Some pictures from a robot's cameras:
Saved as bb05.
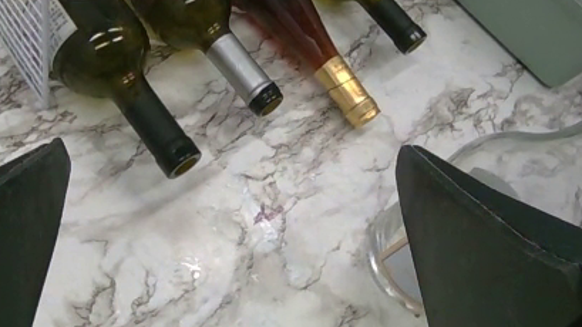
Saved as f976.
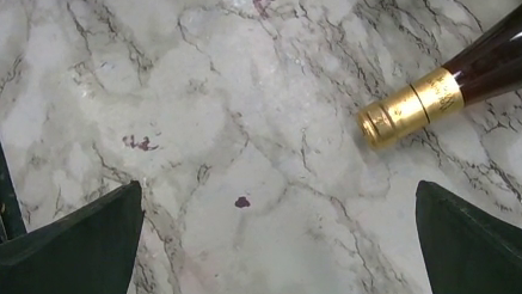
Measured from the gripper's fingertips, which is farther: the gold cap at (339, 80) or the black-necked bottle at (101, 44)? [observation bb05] the gold cap
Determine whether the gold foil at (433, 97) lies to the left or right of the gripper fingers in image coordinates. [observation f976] right
